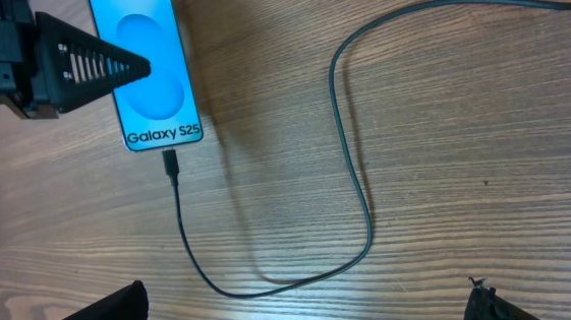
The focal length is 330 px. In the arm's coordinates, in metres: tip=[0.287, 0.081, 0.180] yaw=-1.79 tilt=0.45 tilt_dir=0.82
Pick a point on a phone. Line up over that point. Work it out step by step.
Phone: at (134, 23)
Spot straight below the gripper: (398, 180)
Offset right in the picture ≈ -0.228 m
Offset up in the picture ≈ 0.131 m
Picture right, in the arm's axes = (cos(yaw), sin(yaw)) = (cos(-1.79), sin(-1.79)) = (-0.217, -0.976)
Picture up, in the arm's axes = (-sin(yaw), cos(yaw)) = (0.976, -0.217)
Move = offset right × picture right + offset up × picture up = -0.228 × (-0.217, -0.976) + 0.131 × (0.976, -0.217) = (0.177, 0.194) m
New position = tip + move = (0.287, 0.081) + (0.177, 0.194) = (0.464, 0.275) m
Distance to move = √(0.177² + 0.194²) = 0.263 m
Lined up to begin with (within 0.02 m)? 0.263 ≥ 0.02, so no
